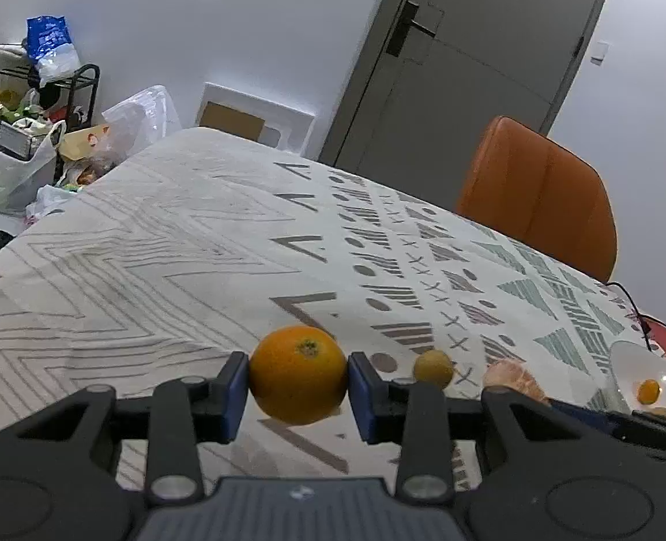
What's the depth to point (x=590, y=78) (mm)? ~1425 millimeters.
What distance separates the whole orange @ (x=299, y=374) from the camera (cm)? ~12.6 centimeters.
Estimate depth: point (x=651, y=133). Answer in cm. ~108.3 centimeters.
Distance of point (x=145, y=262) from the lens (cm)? ~24.1 centimeters.
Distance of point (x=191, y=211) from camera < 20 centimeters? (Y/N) N.
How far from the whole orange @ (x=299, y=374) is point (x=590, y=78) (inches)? ~74.4 inches.
